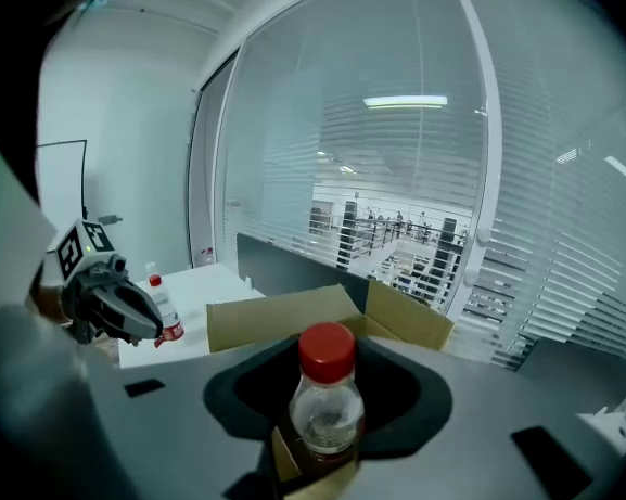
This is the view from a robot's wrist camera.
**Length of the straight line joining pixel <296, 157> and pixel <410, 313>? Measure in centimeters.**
Straight line: 60.4 cm.

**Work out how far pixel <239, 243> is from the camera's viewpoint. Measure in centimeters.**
Estimated at 76.9 cm.

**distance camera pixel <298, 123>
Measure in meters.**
Maybe 0.527 m.

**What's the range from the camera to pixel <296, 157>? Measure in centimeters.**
About 56.7 cm.

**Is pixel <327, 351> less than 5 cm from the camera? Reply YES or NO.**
NO

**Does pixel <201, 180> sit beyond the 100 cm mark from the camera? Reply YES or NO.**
YES

